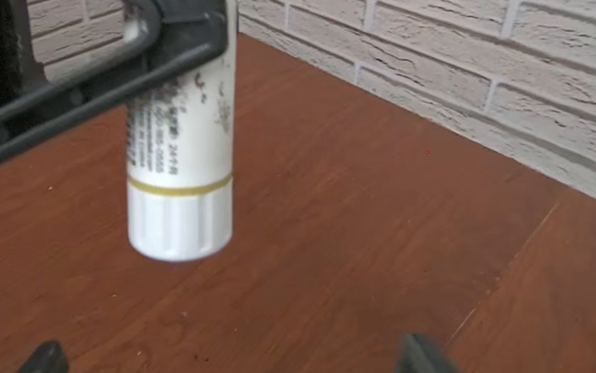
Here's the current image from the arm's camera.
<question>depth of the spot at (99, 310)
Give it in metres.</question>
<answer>0.418 m</answer>
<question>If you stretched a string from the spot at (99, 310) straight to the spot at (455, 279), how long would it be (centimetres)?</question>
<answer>30.0 cm</answer>
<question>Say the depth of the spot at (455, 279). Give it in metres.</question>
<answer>0.478 m</answer>
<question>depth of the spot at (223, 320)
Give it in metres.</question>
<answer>0.423 m</answer>
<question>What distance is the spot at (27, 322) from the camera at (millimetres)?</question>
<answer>404 mm</answer>
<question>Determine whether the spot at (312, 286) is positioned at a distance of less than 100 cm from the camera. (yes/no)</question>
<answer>yes</answer>
